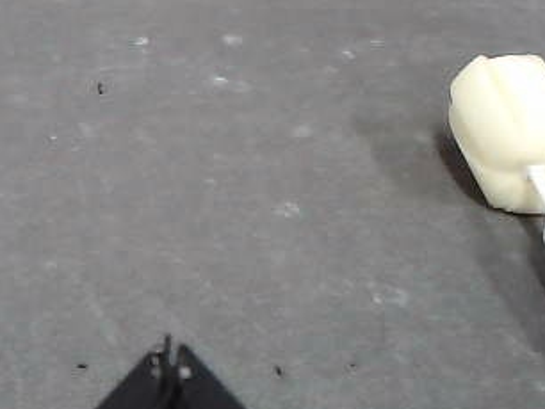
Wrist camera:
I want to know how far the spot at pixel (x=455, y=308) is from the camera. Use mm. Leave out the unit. 338
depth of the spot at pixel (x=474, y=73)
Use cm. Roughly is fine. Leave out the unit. 42
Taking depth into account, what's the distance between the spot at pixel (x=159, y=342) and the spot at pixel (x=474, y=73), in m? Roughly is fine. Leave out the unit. 0.22
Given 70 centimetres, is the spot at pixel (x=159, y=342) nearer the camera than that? yes
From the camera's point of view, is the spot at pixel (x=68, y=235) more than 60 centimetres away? no
